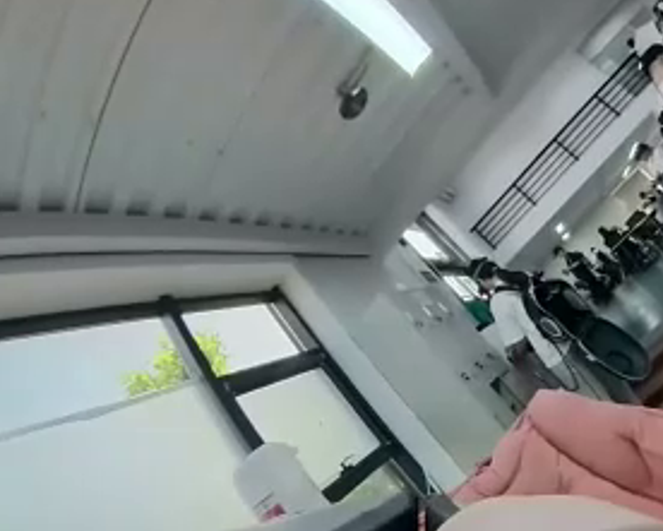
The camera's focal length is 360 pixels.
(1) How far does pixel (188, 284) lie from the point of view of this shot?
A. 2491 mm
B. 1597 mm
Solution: A
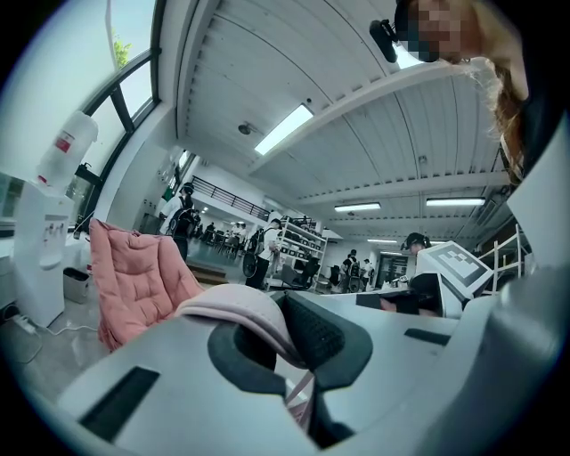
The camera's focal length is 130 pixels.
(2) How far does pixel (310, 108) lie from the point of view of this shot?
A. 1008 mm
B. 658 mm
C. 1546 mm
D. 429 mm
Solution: C
